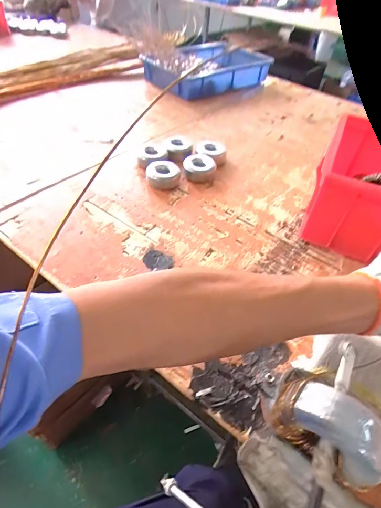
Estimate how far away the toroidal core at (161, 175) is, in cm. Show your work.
Edges: (145, 175), (181, 175)
True span ~ 7.7 cm
Apparent span = 181 - 145 = 36 px
Focal length ~ 310 px
Distance from the camera = focal length * true span / apparent span = 310 * 7.7 / 36 = 66.3 cm
